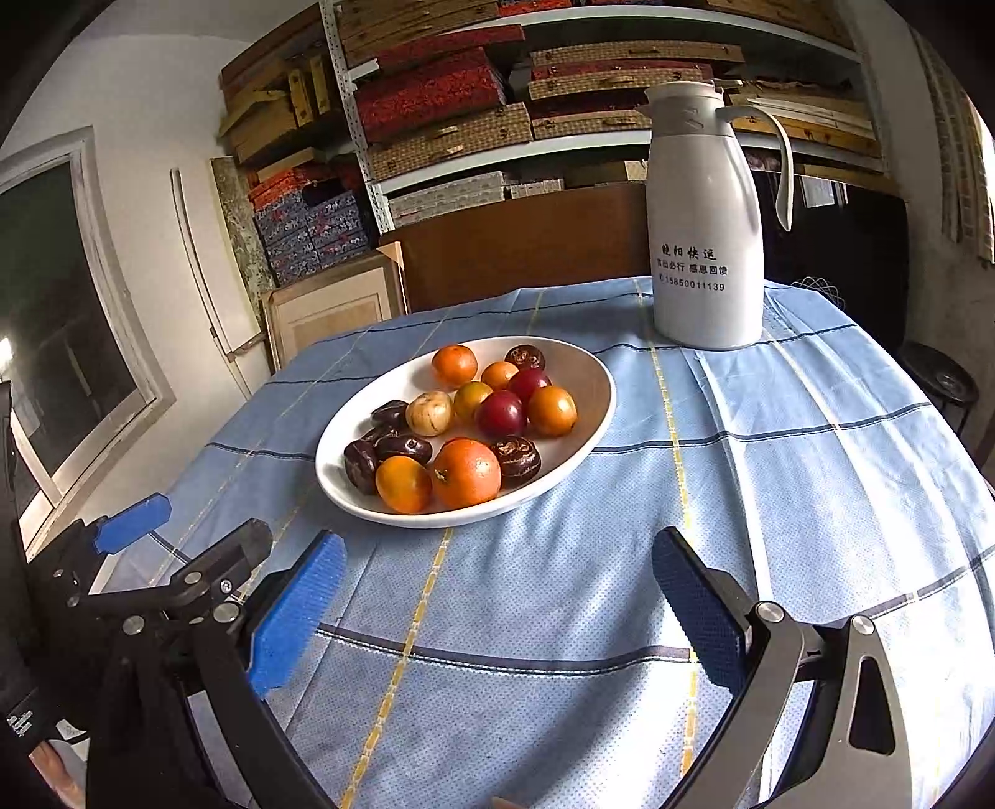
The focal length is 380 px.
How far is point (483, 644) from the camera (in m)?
0.181
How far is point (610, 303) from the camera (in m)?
0.515
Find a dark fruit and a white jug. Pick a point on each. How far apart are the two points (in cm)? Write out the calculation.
Dark fruit: at (502, 411), depth ~ 28.5 cm
White jug: at (703, 209), depth ~ 29.6 cm
Offset in the image plane ~ 28.3 cm
Depth offset = 29.6 - 28.5 = 1.1 cm
Distance = sqrt(offset in the image plane**2 + depth offset**2) = sqrt(28.3**2 + 1.1**2) = 28.3 cm
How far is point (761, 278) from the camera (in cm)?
32.8
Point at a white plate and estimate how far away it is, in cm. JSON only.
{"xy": [571, 369], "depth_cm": 35.1}
